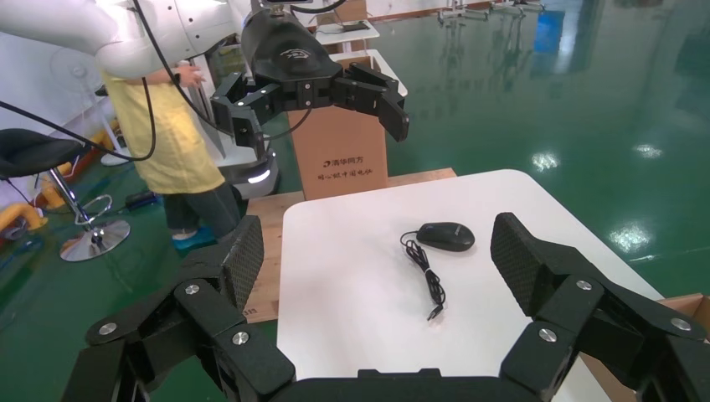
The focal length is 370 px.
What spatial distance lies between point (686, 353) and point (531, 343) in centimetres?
3.5

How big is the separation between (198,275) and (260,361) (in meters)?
0.043

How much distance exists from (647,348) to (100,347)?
0.130 meters

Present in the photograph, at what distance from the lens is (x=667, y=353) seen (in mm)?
82

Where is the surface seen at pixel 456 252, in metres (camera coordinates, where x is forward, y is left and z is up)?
(0.631, -0.172, -0.082)

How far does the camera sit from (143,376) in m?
0.091

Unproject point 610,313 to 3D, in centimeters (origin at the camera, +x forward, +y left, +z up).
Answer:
(9.9, -6.9, -3.0)

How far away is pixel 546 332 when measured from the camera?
8.1 centimetres

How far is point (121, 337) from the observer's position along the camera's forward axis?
85 mm

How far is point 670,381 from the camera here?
0.260 ft

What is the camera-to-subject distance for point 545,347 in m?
0.077

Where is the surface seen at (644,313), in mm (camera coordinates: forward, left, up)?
(91, -72, -27)

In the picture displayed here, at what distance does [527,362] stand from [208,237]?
6.367 feet

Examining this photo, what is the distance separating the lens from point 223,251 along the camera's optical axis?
0.118 metres

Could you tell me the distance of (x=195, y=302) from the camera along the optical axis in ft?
0.306

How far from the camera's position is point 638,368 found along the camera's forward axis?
0.304 feet
